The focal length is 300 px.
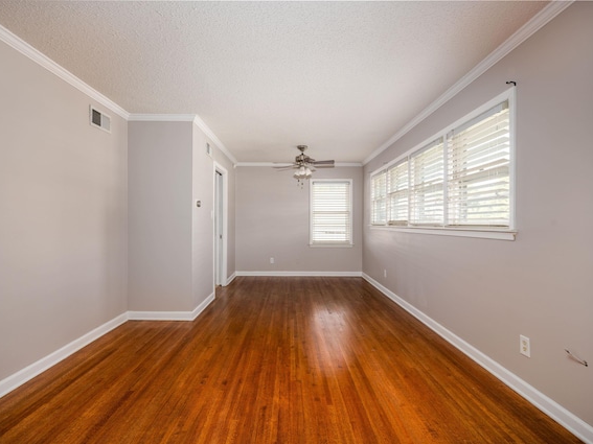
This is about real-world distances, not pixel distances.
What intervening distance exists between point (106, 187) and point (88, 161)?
37 centimetres

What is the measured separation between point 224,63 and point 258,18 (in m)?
0.63

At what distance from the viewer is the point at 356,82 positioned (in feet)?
9.30

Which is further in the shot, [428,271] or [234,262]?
[234,262]

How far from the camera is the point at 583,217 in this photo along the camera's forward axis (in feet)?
5.79

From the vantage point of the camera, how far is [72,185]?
2779mm

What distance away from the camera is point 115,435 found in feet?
5.64

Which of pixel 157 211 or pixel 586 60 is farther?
pixel 157 211

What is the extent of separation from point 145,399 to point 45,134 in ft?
7.48

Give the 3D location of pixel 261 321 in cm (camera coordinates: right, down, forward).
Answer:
(-43, 123, 371)

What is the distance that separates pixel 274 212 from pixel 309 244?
1047 mm

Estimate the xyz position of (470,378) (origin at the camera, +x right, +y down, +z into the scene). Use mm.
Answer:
(1347, 1221, 2383)

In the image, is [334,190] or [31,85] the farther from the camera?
[334,190]

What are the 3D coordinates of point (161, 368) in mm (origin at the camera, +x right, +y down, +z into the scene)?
(-1139, 1236, 2505)

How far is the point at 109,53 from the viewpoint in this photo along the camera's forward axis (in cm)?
237

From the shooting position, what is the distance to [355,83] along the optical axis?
2855mm

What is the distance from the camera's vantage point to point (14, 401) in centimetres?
202

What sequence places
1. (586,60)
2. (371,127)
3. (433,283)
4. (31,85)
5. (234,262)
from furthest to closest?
(234,262), (371,127), (433,283), (31,85), (586,60)

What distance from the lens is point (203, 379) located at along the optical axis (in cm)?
233

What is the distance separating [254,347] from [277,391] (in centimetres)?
79

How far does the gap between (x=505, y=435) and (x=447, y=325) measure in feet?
4.70

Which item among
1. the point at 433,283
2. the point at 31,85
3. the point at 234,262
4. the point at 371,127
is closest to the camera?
the point at 31,85

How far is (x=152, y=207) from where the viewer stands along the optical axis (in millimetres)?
3670
